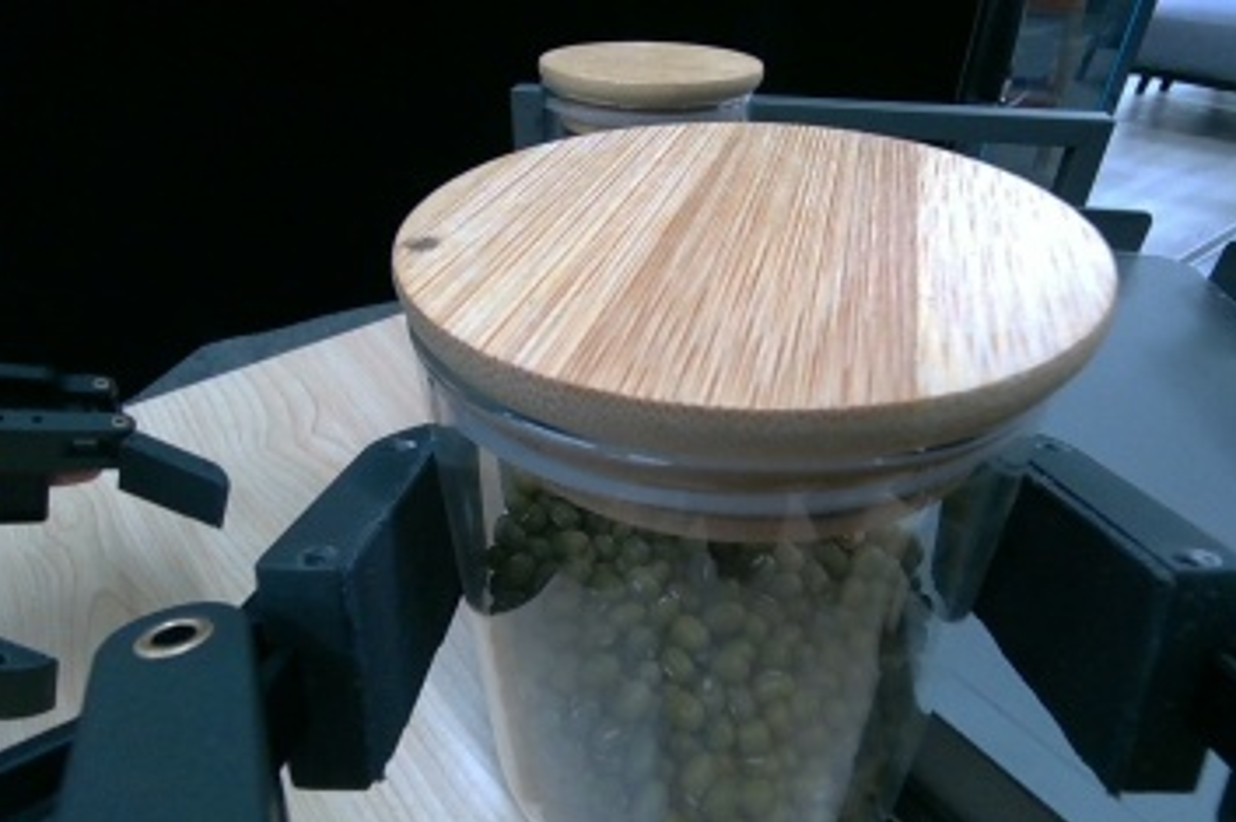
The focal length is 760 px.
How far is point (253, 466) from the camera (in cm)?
37.7
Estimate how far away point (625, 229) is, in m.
0.07
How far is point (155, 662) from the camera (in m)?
0.06
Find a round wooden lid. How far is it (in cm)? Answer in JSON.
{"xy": [775, 295], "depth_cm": 6.4}
